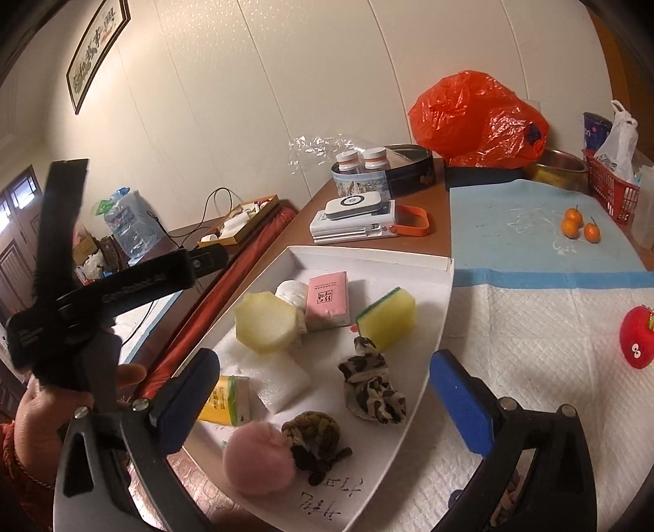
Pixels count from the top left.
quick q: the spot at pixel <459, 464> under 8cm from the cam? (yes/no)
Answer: No
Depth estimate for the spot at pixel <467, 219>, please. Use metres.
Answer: 0.375
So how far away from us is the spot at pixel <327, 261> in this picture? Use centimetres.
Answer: 36.9
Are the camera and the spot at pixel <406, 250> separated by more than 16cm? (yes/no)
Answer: Yes
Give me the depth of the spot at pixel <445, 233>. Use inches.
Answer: 14.5
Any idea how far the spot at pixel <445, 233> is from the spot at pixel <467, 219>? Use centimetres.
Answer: 6.1
